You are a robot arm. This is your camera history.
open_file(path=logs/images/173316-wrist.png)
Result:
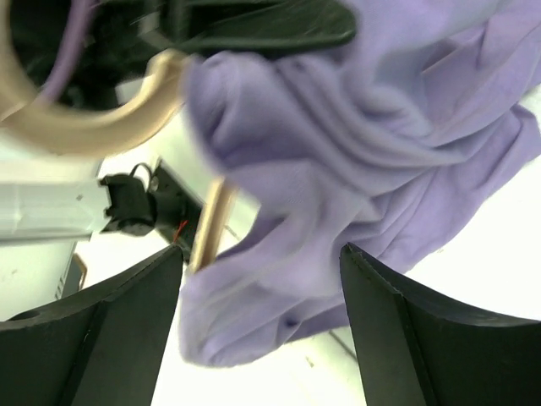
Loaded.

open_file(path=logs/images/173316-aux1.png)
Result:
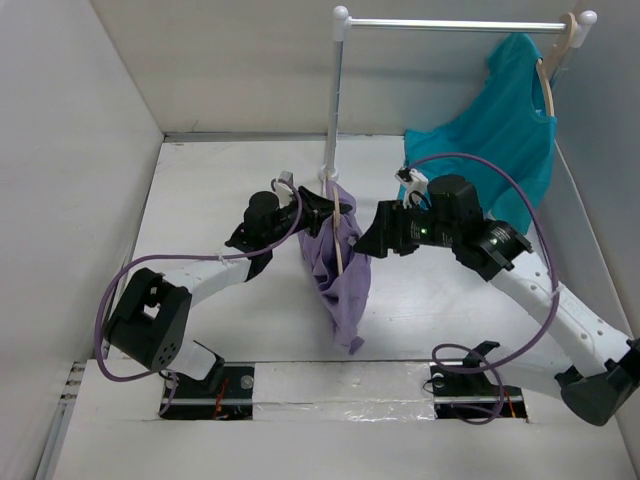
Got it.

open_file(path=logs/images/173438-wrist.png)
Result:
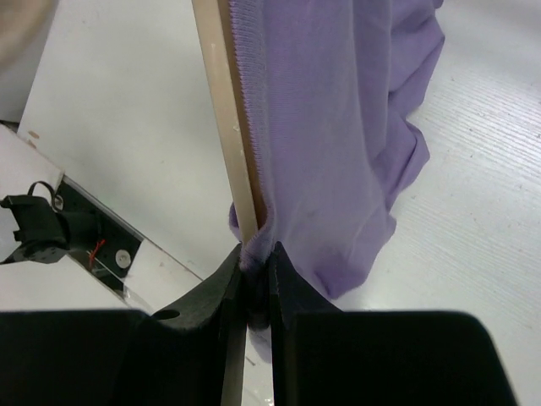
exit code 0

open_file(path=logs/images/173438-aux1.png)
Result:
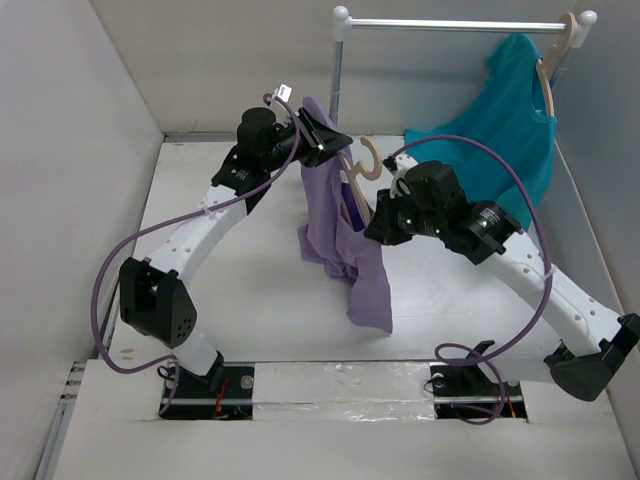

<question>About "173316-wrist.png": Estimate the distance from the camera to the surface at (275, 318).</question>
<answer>266 mm.</answer>
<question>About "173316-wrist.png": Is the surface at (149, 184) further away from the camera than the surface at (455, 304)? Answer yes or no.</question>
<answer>Yes.</answer>
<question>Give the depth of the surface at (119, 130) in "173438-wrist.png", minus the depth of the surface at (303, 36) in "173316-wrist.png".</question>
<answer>393 mm.</answer>
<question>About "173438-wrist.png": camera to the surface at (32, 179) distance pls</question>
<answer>607 mm.</answer>
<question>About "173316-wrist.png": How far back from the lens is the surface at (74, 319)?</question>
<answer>69 mm.</answer>
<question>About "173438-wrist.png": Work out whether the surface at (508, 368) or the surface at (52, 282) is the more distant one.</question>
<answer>The surface at (52, 282).</answer>
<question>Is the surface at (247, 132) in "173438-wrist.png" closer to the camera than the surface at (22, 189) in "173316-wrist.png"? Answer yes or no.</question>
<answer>Yes.</answer>
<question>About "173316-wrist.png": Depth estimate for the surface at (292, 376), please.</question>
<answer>450 mm.</answer>
